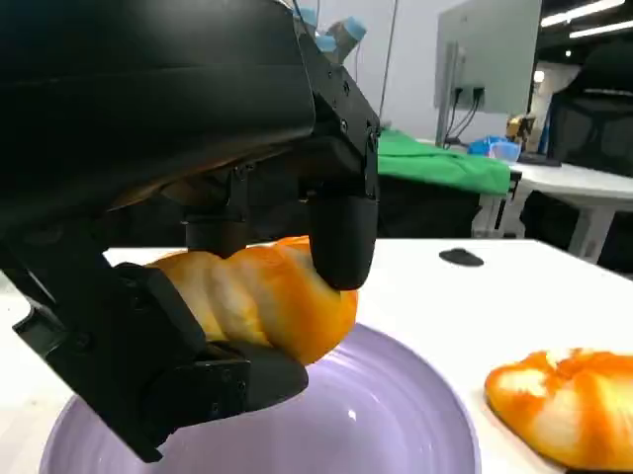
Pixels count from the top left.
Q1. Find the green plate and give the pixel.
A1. Green plate not found.

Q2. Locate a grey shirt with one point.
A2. No grey shirt visible.

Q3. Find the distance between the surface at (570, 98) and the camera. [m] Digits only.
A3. 1.63

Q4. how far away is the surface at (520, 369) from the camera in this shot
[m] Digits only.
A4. 0.25

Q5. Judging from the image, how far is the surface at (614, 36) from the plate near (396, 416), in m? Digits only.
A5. 5.78

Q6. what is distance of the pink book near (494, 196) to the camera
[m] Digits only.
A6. Not visible.

